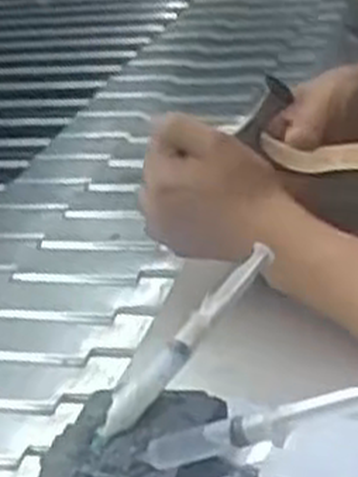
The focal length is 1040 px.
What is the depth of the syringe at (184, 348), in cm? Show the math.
Edge pixels: (264, 245), (98, 441)
Actual size ≈ 15.5 cm
Size in pixels = √((264 − 98)² + (441 − 245)²) = 257 px
Depth = focal length × actual size ÷ size in pixels = 1040 × 15.5 ÷ 257 = 62.7 cm
